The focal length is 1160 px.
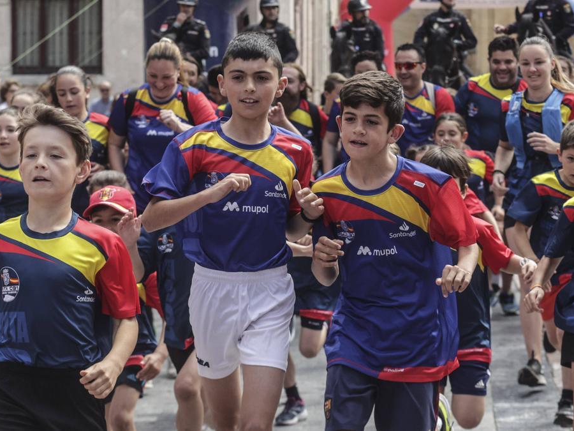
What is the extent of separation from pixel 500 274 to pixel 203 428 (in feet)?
16.5

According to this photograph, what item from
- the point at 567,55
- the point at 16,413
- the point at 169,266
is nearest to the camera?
the point at 16,413

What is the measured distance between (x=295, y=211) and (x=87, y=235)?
1.23 meters

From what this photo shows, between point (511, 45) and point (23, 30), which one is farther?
point (23, 30)

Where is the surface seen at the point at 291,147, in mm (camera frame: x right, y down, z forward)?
(21, -339, 5774)

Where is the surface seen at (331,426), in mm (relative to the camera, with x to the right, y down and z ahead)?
(201, 943, 5197)

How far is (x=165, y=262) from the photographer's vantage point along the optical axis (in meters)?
7.42

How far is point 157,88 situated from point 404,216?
388 cm

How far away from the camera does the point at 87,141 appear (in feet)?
16.6

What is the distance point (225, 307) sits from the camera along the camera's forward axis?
5665mm

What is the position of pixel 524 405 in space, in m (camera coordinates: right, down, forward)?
(1.77, 1.41, 8.63)

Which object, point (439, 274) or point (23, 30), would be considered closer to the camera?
point (439, 274)

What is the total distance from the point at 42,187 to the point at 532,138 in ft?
15.5

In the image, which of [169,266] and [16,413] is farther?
[169,266]

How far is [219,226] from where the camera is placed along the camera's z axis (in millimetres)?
5662

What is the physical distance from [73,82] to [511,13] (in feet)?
135

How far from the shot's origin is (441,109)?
9.90 m

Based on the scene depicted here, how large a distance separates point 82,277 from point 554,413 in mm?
4621

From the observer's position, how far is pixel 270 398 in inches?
216

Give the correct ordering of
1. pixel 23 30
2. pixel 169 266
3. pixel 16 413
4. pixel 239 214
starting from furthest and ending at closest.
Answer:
pixel 23 30 → pixel 169 266 → pixel 239 214 → pixel 16 413

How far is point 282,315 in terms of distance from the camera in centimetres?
569

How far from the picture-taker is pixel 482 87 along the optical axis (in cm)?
1023

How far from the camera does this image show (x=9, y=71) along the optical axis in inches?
1072
